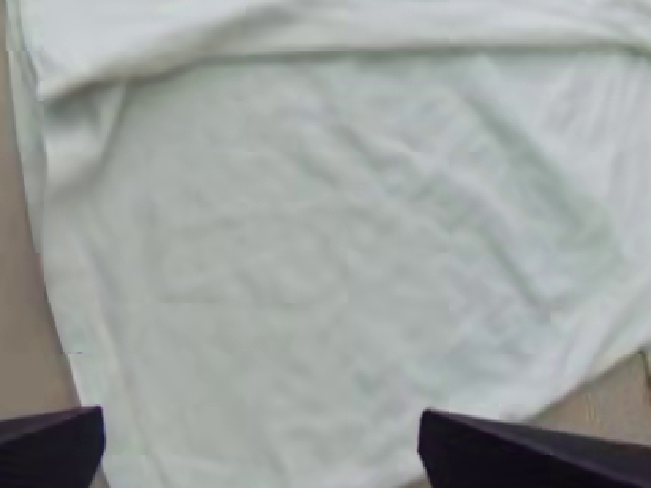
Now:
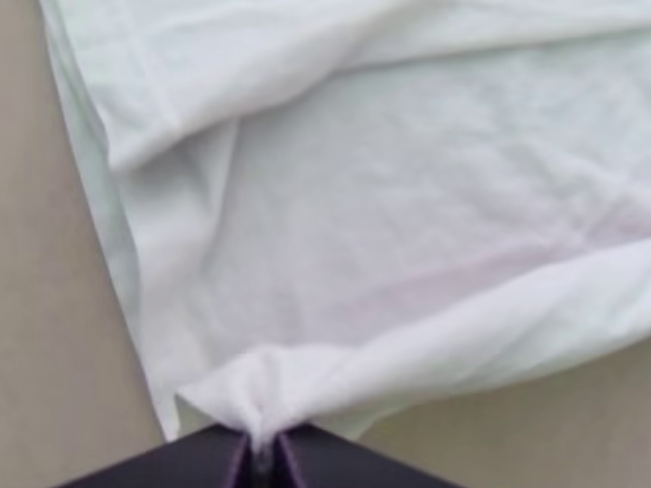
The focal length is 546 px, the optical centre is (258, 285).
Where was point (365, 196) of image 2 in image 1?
[214, 147]
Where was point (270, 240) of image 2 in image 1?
[141, 171]
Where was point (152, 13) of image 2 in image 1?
[79, 9]
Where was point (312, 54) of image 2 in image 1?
[185, 47]
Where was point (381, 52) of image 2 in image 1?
[237, 51]
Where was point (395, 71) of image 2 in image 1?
[246, 64]
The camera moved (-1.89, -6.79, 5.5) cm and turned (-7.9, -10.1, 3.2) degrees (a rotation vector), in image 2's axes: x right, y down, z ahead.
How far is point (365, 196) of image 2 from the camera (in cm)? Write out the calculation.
Match in image 1: (214, 147)
Lens distortion: small
With the camera's turn undone = (214, 147) rotated by (7.9, 10.1, -3.2) degrees = (301, 63)
Shift in y = 63 − 196 = -133 px
Pixels from centre = 63 − 285 = -222 px
Depth = (focal length × move down − pixels from centre × move ahead) ÷ shift = (546 × (-6.79) − (-222) × 5.5) ÷ (-133) = (-3707.34 − (-1221)) ÷ (-133) = -2486.34 ÷ (-133) = 18.7 cm
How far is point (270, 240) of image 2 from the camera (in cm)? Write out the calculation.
Match in image 1: (141, 171)
Lens distortion: small
With the camera's turn undone = (141, 171) rotated by (7.9, 10.1, -3.2) degrees = (228, 97)
Shift in y = 97 − 240 = -143 px
Pixels from centre = 97 − 285 = -188 px
Depth = (focal length × move down − pixels from centre × move ahead) ÷ shift = (546 × (-6.79) − (-188) × 5.5) ÷ (-143) = (-3707.34 − (-1034)) ÷ (-143) = -2673.34 ÷ (-143) = 18.7 cm
